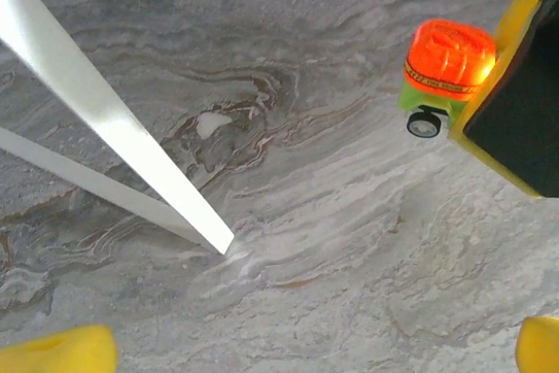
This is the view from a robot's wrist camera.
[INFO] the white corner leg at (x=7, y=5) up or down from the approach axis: Up.
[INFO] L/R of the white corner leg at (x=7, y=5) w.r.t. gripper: Left.
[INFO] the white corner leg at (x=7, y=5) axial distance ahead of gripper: 0.6 in.
